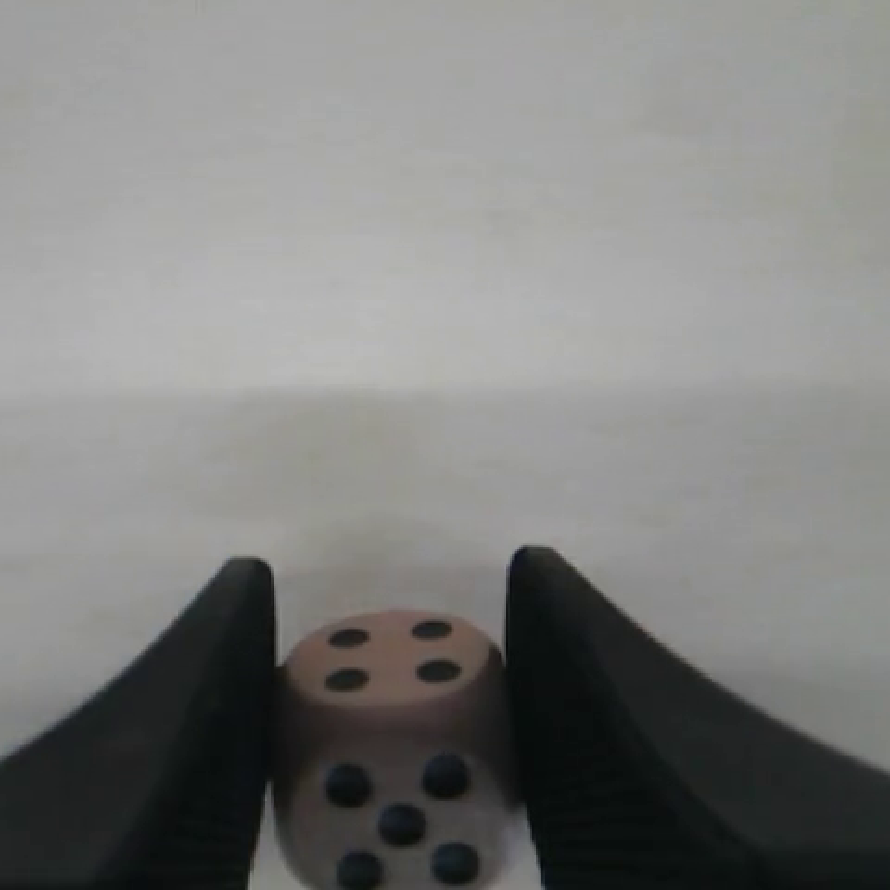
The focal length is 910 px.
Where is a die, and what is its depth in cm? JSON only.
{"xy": [395, 774], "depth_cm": 10.3}
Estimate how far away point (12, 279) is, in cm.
18.7
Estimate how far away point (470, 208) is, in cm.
19.4
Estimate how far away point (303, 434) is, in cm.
18.9
